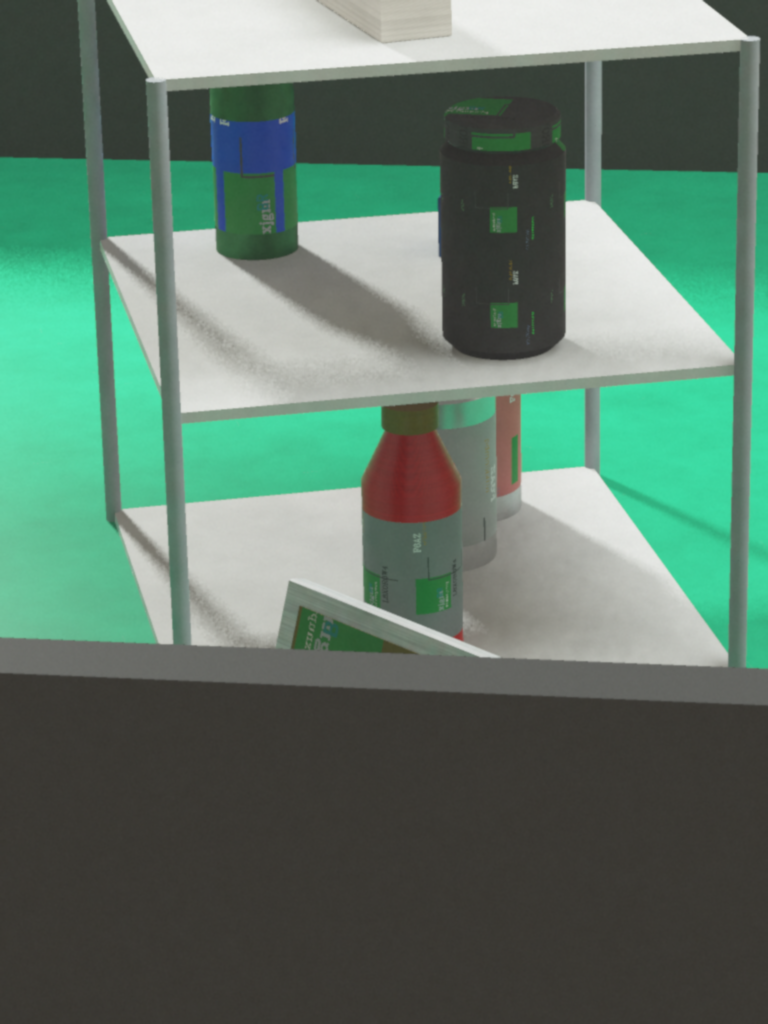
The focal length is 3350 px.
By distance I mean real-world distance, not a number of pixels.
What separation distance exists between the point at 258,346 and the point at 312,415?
0.407 metres

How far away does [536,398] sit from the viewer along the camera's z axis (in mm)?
2164

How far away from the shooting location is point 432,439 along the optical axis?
1731 mm

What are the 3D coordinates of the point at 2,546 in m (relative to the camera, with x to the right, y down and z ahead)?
(-0.222, 0.020, 1.948)

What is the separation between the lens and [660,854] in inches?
30.56

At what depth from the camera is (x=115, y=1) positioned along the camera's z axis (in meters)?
1.734

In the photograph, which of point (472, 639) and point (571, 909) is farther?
point (472, 639)

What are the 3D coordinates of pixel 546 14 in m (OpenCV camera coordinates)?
(0.082, -0.251, 1.689)

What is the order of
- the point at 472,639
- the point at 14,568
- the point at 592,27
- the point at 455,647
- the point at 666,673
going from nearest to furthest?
1. the point at 666,673
2. the point at 455,647
3. the point at 592,27
4. the point at 472,639
5. the point at 14,568

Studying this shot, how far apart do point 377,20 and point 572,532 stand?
40.5 centimetres

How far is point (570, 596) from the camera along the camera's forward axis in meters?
1.848

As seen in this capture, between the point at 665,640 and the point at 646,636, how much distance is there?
0.44 inches

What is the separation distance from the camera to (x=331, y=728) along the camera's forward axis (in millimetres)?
776

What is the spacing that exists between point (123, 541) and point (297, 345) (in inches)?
9.93

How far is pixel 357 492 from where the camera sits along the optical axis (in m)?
2.000

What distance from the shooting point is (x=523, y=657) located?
5.820ft
